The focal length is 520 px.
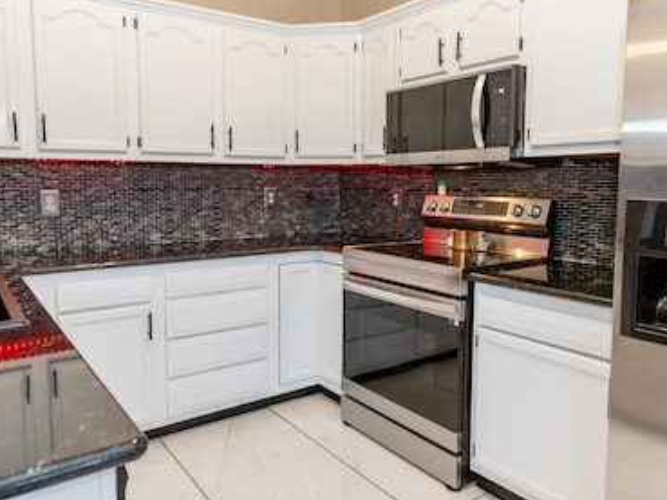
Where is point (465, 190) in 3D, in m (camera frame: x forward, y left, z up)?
(2.80, -0.69, 0.32)

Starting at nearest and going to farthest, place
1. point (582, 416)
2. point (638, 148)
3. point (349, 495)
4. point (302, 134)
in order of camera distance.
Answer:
1. point (638, 148)
2. point (582, 416)
3. point (349, 495)
4. point (302, 134)

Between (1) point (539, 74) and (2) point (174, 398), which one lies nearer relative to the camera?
(1) point (539, 74)

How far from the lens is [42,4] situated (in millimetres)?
2334

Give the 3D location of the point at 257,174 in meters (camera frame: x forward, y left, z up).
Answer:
(3.36, 0.50, 0.50)

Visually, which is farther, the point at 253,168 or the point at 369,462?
the point at 253,168

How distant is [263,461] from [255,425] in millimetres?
367

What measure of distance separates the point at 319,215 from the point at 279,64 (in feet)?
3.54

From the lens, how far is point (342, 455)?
251 centimetres

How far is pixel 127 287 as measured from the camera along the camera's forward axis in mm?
2450

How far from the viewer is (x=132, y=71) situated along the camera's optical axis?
2.60m

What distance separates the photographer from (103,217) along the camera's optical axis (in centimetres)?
283

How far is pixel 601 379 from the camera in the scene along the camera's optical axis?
1766 mm

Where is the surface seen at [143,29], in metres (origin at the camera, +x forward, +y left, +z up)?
(2.60, 0.98, 1.14)

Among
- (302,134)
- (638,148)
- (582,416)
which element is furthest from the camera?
(302,134)

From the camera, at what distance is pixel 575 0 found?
2.00 metres

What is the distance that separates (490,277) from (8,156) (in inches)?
86.2

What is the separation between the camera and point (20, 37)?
230 centimetres

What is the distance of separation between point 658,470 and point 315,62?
8.39 feet

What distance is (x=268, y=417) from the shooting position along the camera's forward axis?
2.88 meters

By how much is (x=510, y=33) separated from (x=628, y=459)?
5.42 ft

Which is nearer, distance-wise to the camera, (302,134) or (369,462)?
(369,462)

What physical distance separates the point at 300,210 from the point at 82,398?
279 centimetres
